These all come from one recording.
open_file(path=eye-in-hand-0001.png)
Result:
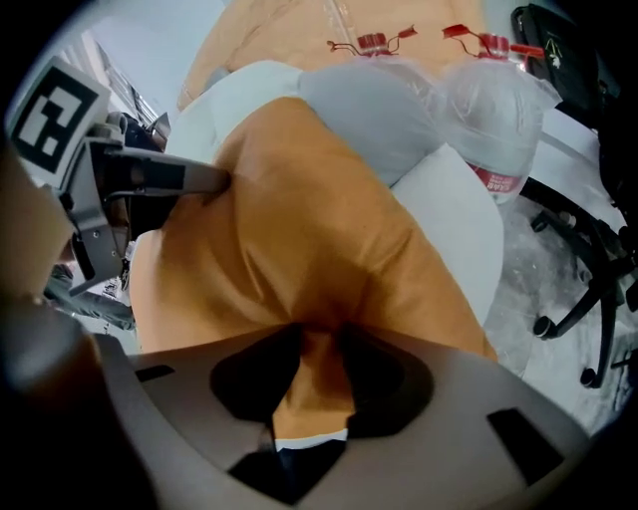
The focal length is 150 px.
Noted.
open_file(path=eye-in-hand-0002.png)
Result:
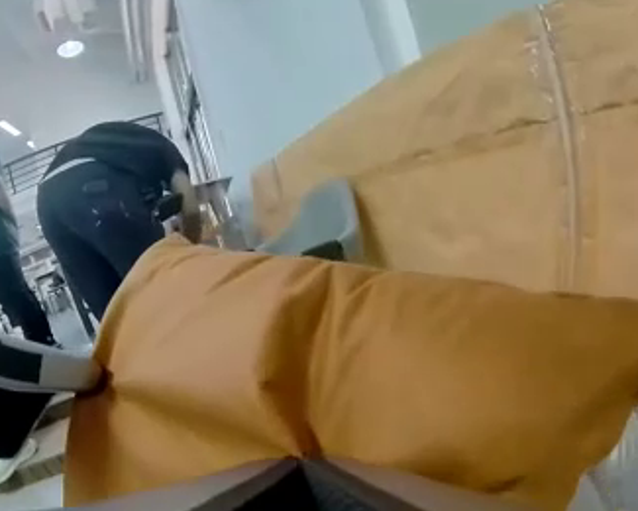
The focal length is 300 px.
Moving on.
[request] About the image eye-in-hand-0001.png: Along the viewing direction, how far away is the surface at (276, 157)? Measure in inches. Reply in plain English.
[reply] In camera coordinates, the surface at (276, 157) has a depth of 4.4 inches.
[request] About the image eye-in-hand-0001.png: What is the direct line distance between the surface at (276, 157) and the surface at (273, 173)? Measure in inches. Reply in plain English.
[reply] The real-world distance between the surface at (276, 157) and the surface at (273, 173) is approximately 0.6 inches.
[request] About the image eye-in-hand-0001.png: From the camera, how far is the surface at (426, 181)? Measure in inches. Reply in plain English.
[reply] Seen from the camera, the surface at (426, 181) lies at a depth of 6.1 inches.
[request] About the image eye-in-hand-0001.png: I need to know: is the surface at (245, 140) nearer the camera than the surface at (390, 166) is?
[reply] yes
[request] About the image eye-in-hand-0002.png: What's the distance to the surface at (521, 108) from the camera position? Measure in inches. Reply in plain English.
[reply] The distance between the camera and the surface at (521, 108) comes out to 19.2 inches.
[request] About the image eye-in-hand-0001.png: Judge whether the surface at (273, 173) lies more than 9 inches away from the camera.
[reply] no
